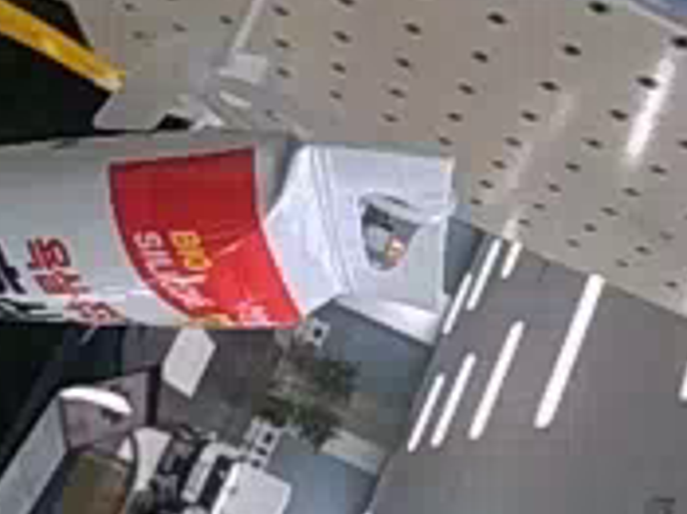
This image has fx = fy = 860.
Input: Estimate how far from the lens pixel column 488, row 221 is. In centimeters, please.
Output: ~49.9 centimeters
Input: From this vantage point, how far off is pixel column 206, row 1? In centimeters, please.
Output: ~38.9 centimeters
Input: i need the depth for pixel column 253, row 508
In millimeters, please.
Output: ~6376 millimeters
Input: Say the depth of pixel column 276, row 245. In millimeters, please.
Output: ~92 millimeters
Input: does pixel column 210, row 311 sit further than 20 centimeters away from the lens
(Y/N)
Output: N
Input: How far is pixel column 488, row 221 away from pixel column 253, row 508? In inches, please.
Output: ~245.0 inches
